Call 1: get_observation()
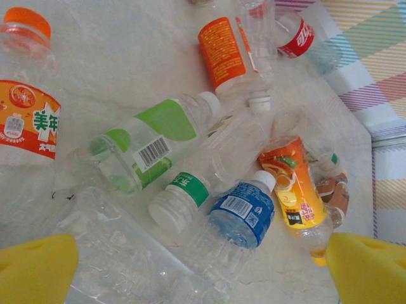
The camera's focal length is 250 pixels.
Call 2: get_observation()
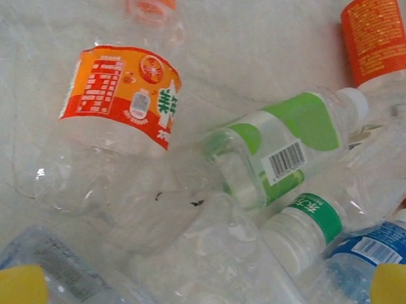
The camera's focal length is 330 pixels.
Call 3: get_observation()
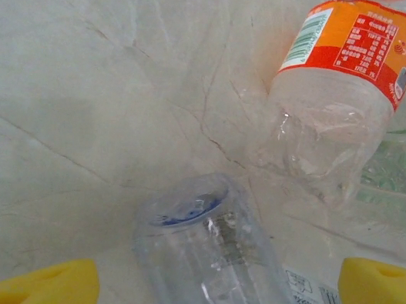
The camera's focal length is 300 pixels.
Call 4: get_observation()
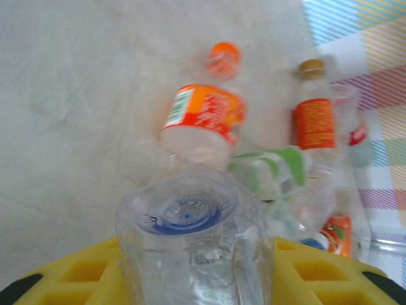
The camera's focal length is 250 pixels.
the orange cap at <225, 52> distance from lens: 22.9 cm
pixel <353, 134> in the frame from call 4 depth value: 49.6 cm
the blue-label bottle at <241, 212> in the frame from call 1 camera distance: 25.7 cm
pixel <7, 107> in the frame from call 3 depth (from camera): 11.3 cm
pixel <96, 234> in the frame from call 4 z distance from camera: 16.2 cm
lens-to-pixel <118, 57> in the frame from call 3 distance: 12.8 cm
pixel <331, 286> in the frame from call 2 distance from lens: 27.6 cm
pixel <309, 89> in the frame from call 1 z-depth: 52.9 cm
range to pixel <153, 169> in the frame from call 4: 19.8 cm
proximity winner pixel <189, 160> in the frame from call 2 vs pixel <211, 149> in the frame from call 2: pixel <211, 149> in the frame from call 2
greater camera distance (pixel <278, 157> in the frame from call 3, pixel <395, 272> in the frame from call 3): pixel <278, 157> in the frame from call 3
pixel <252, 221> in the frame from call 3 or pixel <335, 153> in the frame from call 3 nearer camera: pixel <335, 153> in the frame from call 3
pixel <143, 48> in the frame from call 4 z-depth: 19.8 cm
